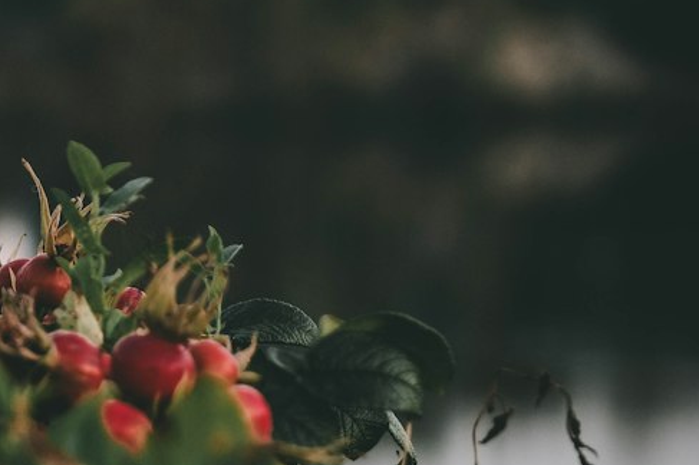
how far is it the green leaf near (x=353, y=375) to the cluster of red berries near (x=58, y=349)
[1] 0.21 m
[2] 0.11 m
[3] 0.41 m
2
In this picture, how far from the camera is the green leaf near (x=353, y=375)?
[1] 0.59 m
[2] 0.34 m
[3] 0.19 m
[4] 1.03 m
4
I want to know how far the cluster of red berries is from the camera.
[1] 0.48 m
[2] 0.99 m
2
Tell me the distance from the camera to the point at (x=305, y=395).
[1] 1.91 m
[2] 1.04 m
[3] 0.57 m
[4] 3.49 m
2
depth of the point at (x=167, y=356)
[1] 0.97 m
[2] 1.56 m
1
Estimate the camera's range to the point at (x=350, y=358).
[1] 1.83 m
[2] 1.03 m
2
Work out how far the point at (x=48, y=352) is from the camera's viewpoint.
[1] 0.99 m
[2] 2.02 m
1
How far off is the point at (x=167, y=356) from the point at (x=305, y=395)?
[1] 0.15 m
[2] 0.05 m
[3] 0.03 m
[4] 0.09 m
4
